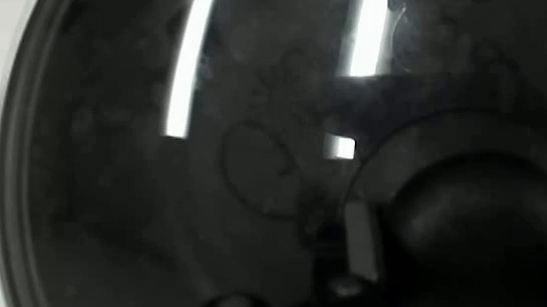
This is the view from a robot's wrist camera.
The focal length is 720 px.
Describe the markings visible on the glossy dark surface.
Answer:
Bright white streaks and faint smudges
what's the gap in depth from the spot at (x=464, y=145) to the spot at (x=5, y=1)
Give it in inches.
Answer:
6.7 inches
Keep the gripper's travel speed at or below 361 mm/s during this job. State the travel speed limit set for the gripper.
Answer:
361 mm/s
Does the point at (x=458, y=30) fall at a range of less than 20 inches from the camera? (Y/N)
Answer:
Y
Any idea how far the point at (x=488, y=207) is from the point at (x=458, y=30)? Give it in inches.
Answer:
3.1 inches
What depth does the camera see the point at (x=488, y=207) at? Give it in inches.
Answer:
5.9 inches
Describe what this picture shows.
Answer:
A blurry close view of a glossy, dark surface with a curved rim at the left, bright light reflections near the top, and a dark rounded shape at the lower right.
